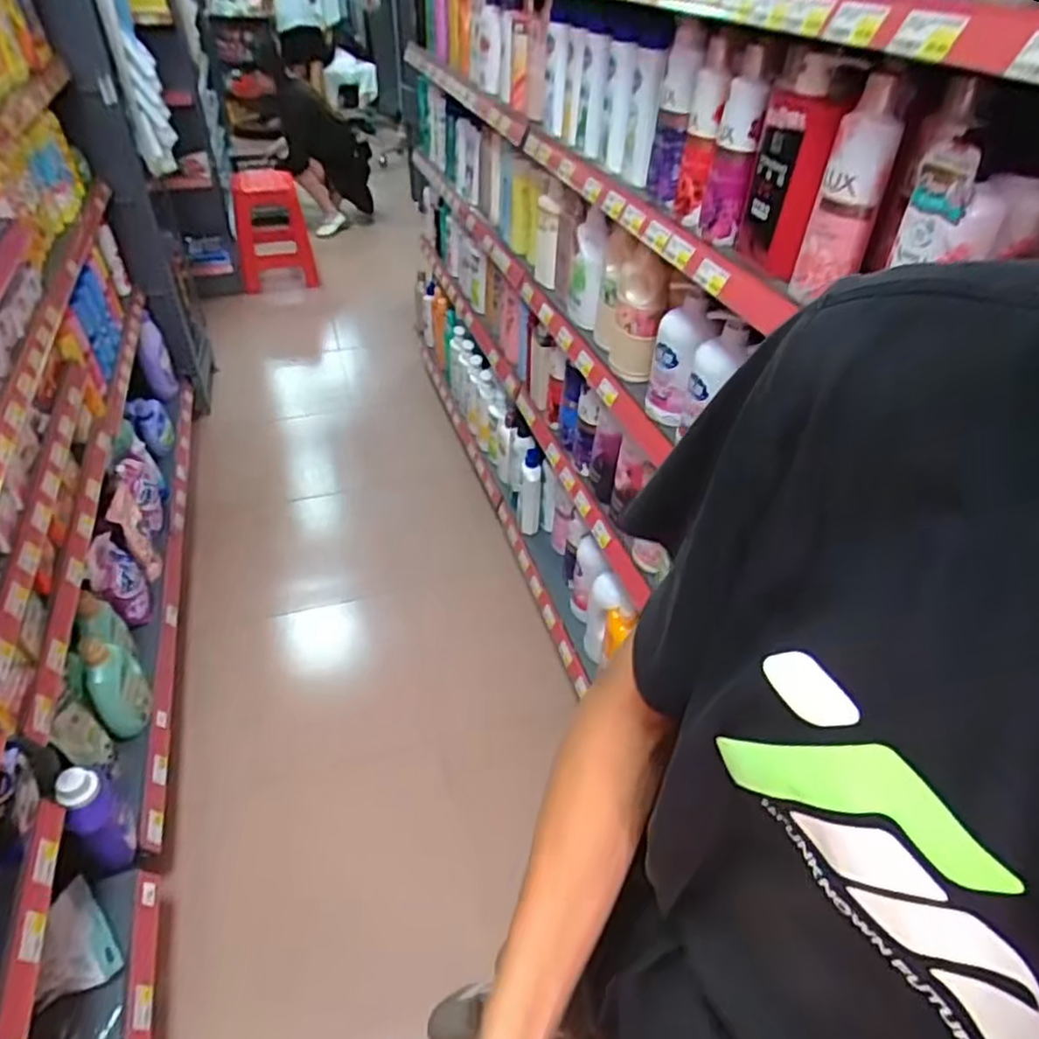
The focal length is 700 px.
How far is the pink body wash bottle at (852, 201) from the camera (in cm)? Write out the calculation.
Edges: (882, 71), (808, 301)
Real span: about 23.8 cm
Span in pixels = sqrt((882 - 808)^2 + (301 - 71)^2) = 242 px
Distance = focal length * real span / span in pixels = 700 * 23.8 / 242 = 68.8 cm
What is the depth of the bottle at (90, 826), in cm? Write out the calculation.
Edges: (63, 770), (129, 866)
Real span: about 19.5 cm
Span in pixels = sqrt((129 - 63)^2 + (866 - 770)^2) = 116 px
Distance = focal length * real span / span in pixels = 700 * 19.5 / 116 = 117.7 cm
